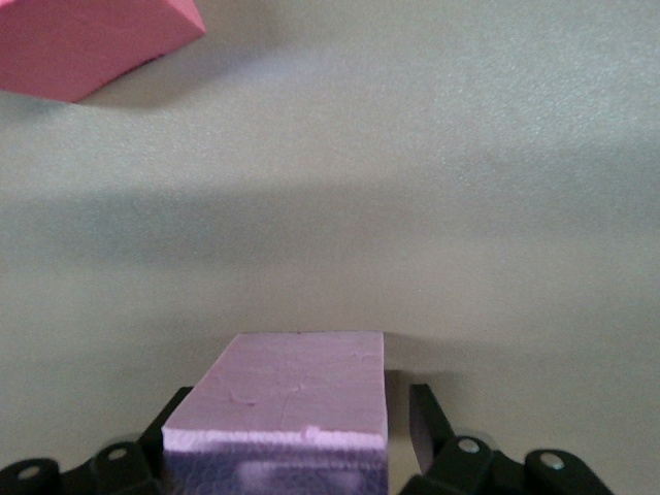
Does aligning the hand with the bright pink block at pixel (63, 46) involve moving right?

no

